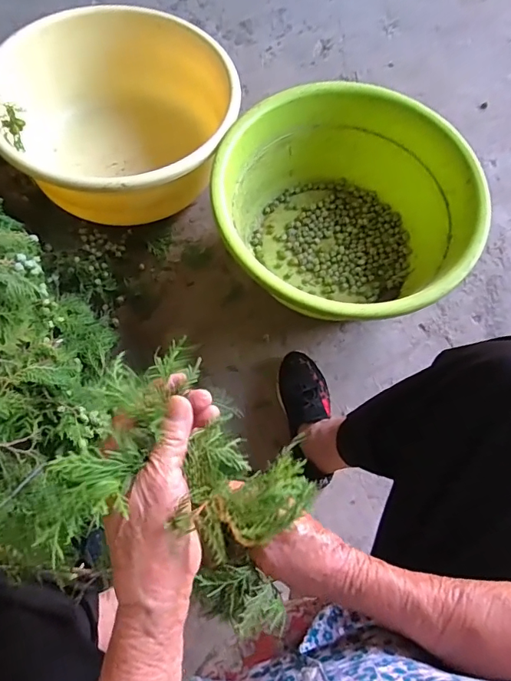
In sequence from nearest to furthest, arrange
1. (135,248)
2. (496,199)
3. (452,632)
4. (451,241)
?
(452,632), (451,241), (135,248), (496,199)

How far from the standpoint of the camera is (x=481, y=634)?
0.981 ft

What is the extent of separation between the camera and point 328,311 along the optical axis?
2.177 feet

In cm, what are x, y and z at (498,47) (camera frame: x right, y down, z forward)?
(57.3, -69.2, 107.2)

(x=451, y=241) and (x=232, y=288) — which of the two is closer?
(x=451, y=241)

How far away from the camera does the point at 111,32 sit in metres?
0.844

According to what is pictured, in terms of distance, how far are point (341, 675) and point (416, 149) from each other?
80.5 cm

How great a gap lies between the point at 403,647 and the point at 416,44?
122.9 cm

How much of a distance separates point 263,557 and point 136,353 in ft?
1.817

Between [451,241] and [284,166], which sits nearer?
[451,241]

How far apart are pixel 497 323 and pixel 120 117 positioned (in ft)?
2.758

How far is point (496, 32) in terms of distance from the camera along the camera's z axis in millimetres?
1085

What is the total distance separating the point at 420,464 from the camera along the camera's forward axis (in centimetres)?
44.3

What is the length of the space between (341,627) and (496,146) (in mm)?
1010

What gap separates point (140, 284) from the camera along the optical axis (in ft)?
2.794

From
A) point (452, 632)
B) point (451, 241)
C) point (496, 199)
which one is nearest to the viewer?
point (452, 632)

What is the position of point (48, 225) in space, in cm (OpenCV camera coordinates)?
(-39.1, -21.7, 85.9)

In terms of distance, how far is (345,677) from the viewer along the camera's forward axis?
0.298m

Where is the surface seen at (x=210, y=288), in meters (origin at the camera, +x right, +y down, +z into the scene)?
(-0.086, -0.099, 0.867)

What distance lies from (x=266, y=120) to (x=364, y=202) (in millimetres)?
269

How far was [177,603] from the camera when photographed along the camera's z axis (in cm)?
25.5

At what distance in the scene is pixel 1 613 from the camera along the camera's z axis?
0.355 meters

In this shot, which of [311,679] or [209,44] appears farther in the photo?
[209,44]
